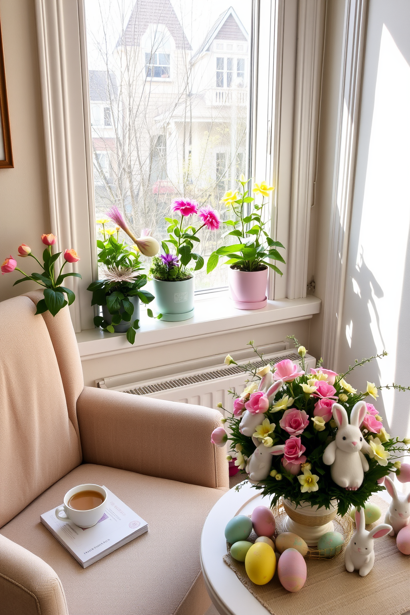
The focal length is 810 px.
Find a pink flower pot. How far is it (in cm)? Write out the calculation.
Pixel: (248, 288)
Opposite edges: (230, 267), (261, 307)
Size in pixels = sqrt((261 - 230)**2 + (307 - 267)**2) = 51 px
Physical size ~ 13.6 cm
Depth = focal length * physical size / size in pixels = 810 * 13.6 / 51 = 216.0 cm
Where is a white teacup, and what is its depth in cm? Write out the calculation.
Pixel: (82, 515)
Opposite edges: (57, 518), (106, 497)
Size in pixels = sqrt((106 - 57)**2 + (518 - 497)**2) = 53 px
Physical size ~ 9.9 cm
Depth = focal length * physical size / size in pixels = 810 * 9.9 / 53 = 151.3 cm
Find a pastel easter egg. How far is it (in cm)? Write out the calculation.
Pixel: (292, 570)
Opposite edges: (289, 549), (294, 591)
Size in pixels = sqrt((294 - 289)**2 + (591 - 549)**2) = 42 px
Physical size ~ 6.9 cm
Depth = focal length * physical size / size in pixels = 810 * 6.9 / 42 = 133.1 cm
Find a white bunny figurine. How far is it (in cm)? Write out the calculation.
Pixel: (347, 448)
Opposite edges: (346, 488), (358, 401)
Size in pixels = sqrt((358 - 346)**2 + (488 - 401)**2) = 88 px
Physical size ~ 13.9 cm
Depth = focal length * physical size / size in pixels = 810 * 13.9 / 88 = 127.9 cm
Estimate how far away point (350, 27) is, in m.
2.00
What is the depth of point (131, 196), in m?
2.10
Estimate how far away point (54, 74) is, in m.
1.77
